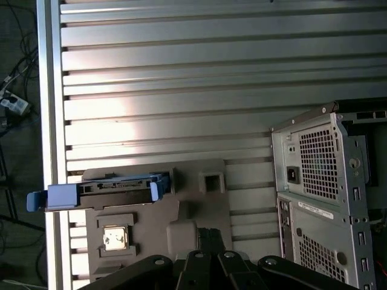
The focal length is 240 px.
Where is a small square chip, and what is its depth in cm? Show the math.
Location: (114, 237)
Edge pixels: (103, 238), (127, 237)
Apparent size = √((127 − 103)² + (238 − 237)²) = 24 px
True size ≈ 3.4 cm
Depth = focal length × true size / apparent size = 240 × 3.4 / 24 = 34.0 cm
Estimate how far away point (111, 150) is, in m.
0.374
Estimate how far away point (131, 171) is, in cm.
36.9
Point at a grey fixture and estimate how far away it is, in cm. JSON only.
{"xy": [199, 199], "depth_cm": 36.8}
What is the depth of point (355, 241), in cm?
20.2
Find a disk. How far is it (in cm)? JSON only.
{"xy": [114, 187], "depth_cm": 21.9}
